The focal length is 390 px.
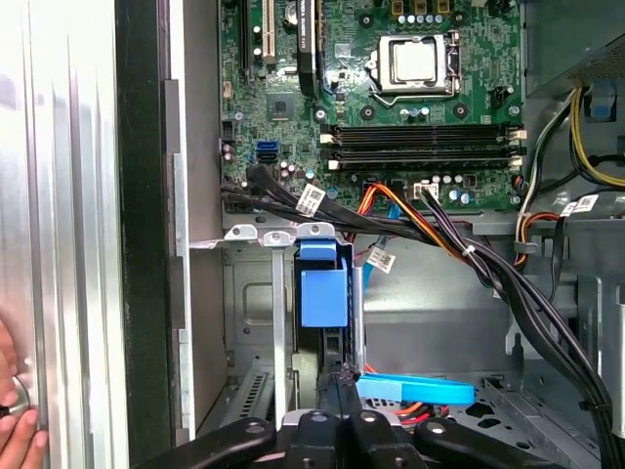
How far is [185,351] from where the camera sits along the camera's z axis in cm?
16.8

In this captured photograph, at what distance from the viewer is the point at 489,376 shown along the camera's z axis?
13.09 inches

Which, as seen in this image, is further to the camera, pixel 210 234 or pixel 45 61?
pixel 45 61

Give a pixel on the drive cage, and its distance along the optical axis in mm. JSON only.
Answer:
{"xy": [255, 304], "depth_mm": 332}

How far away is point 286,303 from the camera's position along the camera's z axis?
0.186 m

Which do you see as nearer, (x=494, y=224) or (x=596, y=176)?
(x=596, y=176)

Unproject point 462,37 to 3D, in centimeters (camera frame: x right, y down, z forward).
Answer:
(12.1, -16.3, 31.0)

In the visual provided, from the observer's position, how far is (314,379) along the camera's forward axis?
7.15 inches

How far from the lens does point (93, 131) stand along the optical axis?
1.099 ft

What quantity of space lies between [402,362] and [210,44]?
0.304 meters

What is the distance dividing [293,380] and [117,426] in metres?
0.248

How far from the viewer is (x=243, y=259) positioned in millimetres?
331

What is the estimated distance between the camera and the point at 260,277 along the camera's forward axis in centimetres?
33.1

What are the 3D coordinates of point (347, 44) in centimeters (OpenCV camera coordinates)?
(2.8, -15.8, 31.2)

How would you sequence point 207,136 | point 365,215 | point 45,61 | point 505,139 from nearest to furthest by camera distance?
point 365,215 < point 207,136 < point 505,139 < point 45,61

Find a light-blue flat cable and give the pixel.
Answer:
(415, 391)

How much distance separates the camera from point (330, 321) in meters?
0.177

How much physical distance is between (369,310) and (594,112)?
251 millimetres

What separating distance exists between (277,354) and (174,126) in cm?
11.2
